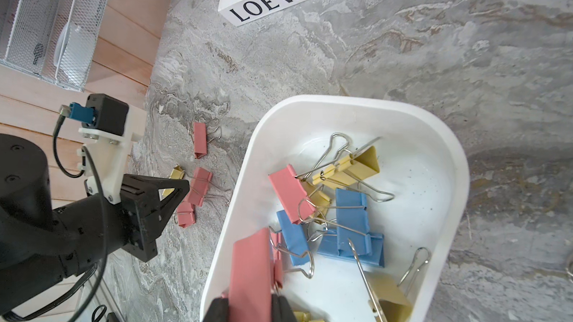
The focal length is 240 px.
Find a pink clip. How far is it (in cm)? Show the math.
Location: (287, 186)
Opposite edges: (279, 170), (304, 218)
Apparent size = √((304 - 279)² + (218 - 170)²) = 54 px
True size ≈ 5.1 cm
Depth = focal length × true size / apparent size = 240 × 5.1 / 54 = 22.7 cm
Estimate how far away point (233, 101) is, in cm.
36.6
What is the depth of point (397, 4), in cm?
22.9
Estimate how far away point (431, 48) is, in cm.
20.5
